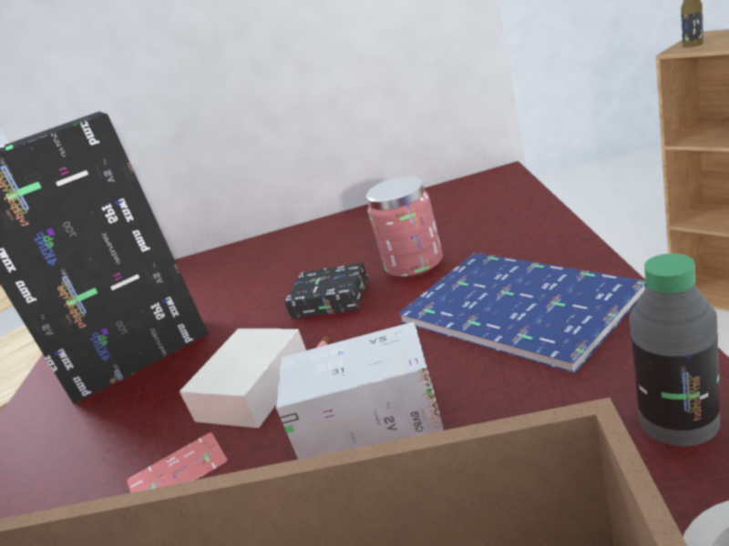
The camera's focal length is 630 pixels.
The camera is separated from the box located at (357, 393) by 50 centimetres.
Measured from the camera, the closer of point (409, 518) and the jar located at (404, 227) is point (409, 518).
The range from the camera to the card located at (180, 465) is 58 centimetres.
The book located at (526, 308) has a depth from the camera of 64 centimetres.
